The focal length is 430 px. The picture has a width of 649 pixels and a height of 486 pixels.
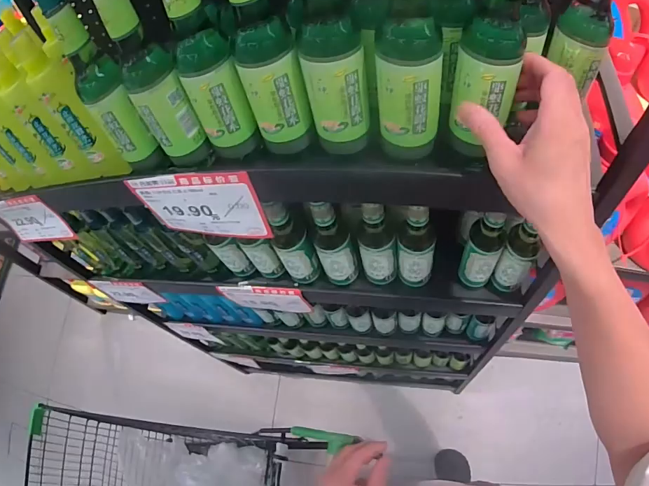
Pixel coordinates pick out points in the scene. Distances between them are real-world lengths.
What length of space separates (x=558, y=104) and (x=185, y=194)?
13.56 inches

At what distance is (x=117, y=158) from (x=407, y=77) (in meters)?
0.30

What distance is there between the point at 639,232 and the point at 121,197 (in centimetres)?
82.2

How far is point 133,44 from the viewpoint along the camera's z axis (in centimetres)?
29.9

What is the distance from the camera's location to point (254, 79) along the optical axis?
12.57 inches

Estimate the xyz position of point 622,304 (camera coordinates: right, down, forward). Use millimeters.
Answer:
(218, 38, 259)

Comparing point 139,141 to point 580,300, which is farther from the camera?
point 139,141

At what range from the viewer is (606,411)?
0.28 metres

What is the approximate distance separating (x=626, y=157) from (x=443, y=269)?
36.2cm

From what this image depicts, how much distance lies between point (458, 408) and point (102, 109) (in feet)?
4.62

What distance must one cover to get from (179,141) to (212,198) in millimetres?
72

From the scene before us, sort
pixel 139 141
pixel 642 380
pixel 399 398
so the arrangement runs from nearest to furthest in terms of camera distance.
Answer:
pixel 642 380 < pixel 139 141 < pixel 399 398

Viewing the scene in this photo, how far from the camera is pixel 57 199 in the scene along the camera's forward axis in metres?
0.55

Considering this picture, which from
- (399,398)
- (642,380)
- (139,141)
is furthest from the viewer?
(399,398)

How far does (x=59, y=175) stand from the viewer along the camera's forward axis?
449 mm

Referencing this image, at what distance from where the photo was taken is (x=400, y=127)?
13.22 inches

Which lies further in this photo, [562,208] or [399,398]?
[399,398]

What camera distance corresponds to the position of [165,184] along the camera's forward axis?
0.41m

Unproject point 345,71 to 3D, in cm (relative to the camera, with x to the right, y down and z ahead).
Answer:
(1.1, -12.8, 30.2)

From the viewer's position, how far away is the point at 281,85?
0.32m

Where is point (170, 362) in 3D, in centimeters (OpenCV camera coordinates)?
(-66.4, 47.5, 169.1)

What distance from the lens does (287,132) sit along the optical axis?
0.37 meters
